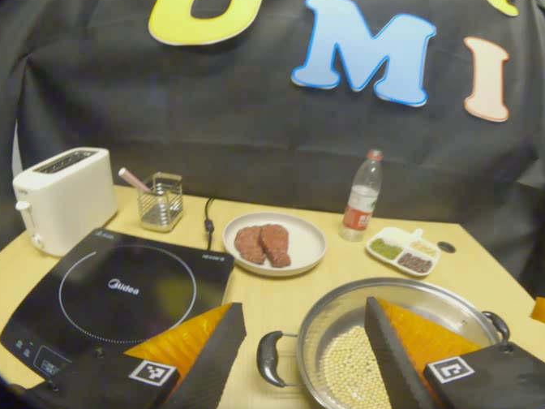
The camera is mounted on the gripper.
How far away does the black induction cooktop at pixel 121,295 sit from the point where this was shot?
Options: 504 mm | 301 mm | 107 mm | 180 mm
301 mm
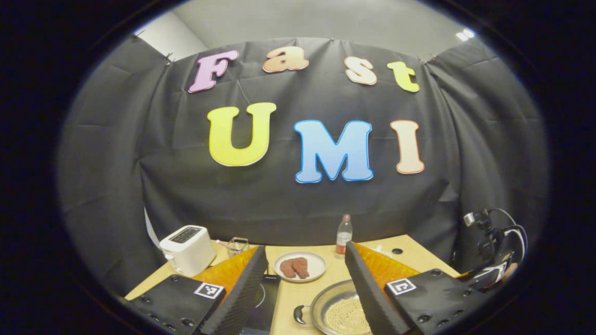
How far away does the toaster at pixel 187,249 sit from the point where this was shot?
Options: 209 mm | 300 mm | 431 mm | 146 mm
431 mm
